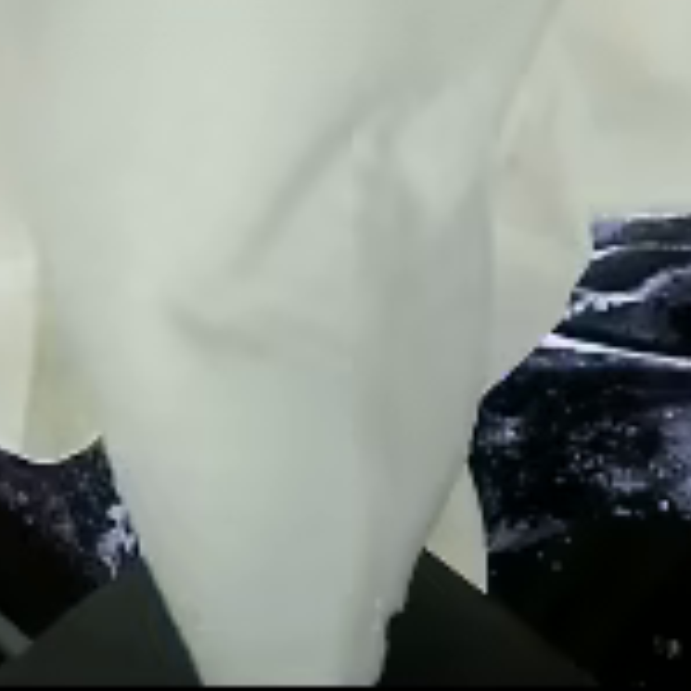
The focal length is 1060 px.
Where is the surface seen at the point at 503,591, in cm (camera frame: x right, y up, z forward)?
(6.4, -10.0, 44.4)

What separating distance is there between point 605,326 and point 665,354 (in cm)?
2.5

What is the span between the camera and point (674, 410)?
442 mm

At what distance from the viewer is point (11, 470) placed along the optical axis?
0.456m

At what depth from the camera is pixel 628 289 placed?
445 millimetres

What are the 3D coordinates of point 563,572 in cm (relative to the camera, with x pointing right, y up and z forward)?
(8.7, -9.2, 44.4)

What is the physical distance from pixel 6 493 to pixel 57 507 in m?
0.025

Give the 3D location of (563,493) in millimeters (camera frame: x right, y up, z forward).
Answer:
(87, -60, 444)

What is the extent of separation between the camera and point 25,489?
455mm

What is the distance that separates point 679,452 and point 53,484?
0.259m

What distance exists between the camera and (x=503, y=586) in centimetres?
44.4

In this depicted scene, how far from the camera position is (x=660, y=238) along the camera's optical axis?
0.445 metres

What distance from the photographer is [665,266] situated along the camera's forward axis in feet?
1.458

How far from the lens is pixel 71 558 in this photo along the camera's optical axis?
453 millimetres

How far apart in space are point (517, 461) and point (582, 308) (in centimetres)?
6.7

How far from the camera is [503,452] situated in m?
0.446

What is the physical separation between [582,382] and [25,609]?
0.838ft
